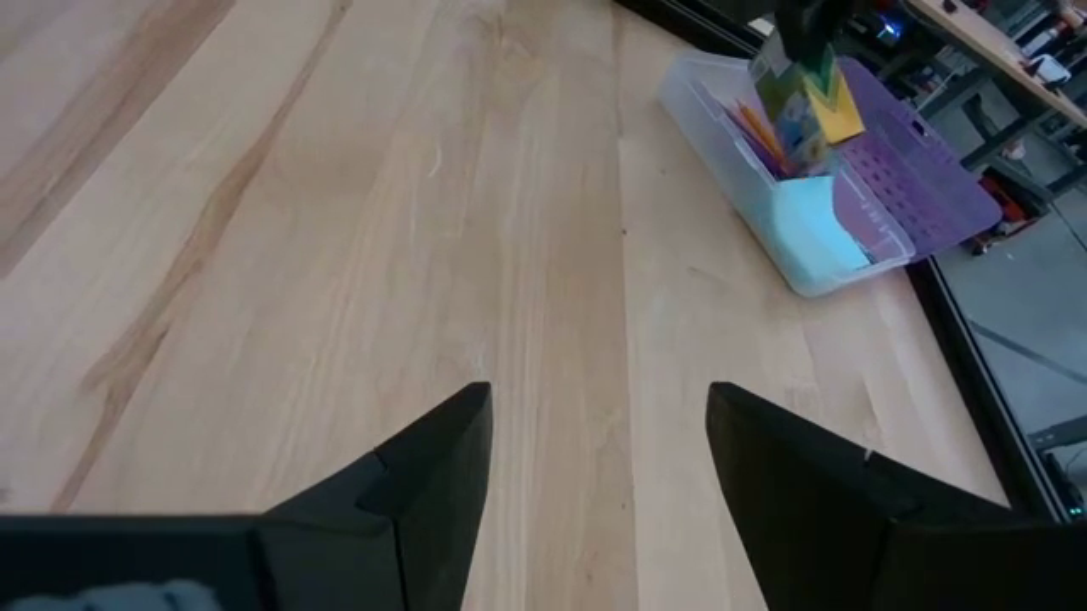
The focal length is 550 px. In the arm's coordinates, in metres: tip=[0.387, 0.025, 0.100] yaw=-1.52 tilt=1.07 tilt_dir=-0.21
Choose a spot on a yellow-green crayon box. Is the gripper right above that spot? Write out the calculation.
Yellow-green crayon box: at (805, 95)
Where the gripper would land: (436, 539)
Error right in the image ≈ 0.219 m
Error up in the image ≈ 0.320 m
Image right, in the arm's axes = (cos(yaw), sin(yaw)) = (cos(-1.52), sin(-1.52)) = (0.051, -0.999)
Image up, in the arm's axes = (-sin(yaw), cos(yaw)) = (0.999, 0.051)
Move = error right · image right + error up · image up = 0.219 · (0.051, -0.999) + 0.320 · (0.999, 0.051) = (0.331, -0.202) m
New position = tip + move = (0.387, 0.025) + (0.331, -0.202) = (0.718, -0.177) m
Distance to move = √(0.331² + (-0.202)²) = 0.388 m
Lined up (within 0.02 m)? 0.388 ≥ 0.02, so no
